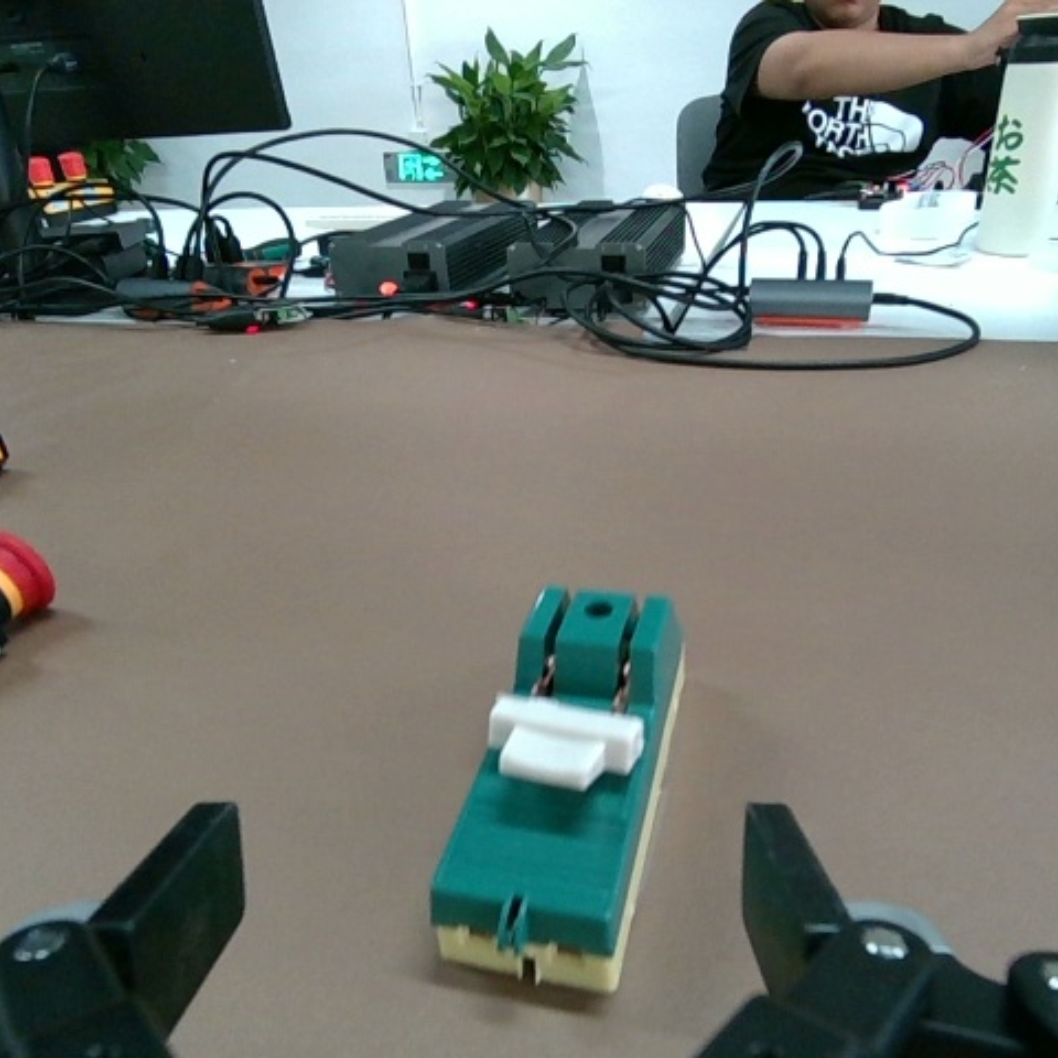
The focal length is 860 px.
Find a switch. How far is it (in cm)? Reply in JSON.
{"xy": [569, 796], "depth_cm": 21.4}
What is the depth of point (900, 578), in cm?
34.9
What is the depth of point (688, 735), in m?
0.276
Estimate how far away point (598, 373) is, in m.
0.586
